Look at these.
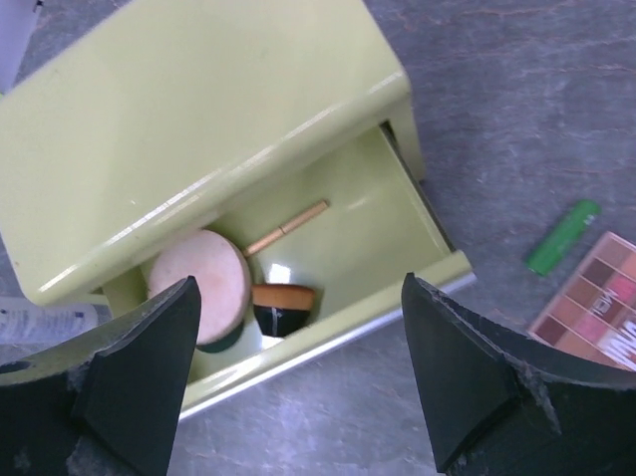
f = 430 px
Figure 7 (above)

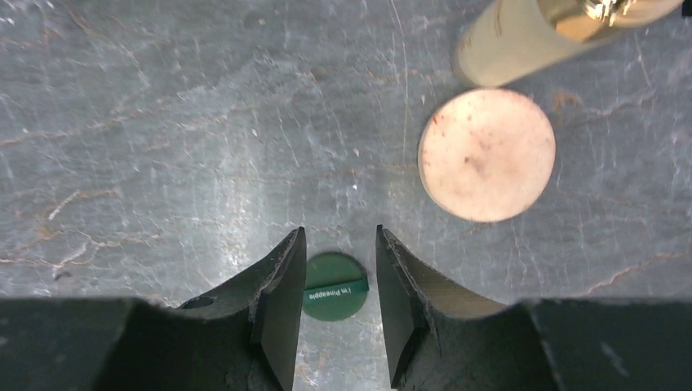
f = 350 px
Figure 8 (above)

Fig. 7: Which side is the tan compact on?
left
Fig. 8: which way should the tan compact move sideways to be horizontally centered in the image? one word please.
left
